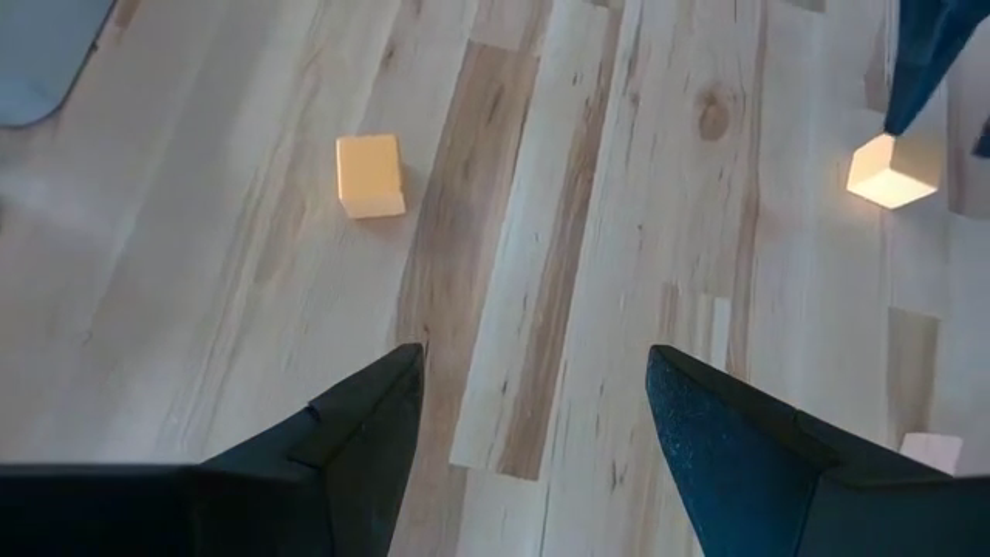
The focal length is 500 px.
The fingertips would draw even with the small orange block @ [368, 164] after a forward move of 5.5 inches.
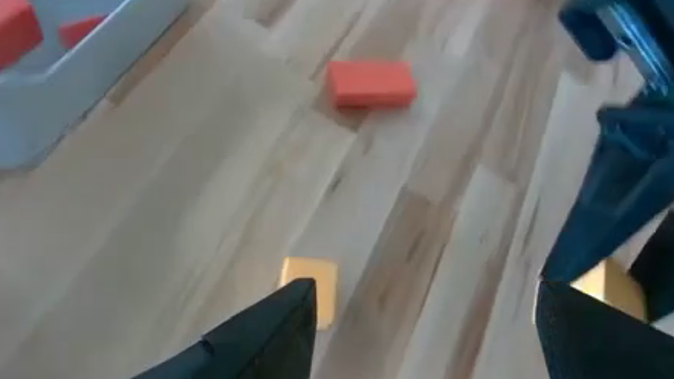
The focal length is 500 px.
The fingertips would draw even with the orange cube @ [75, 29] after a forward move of 7.4 inches.
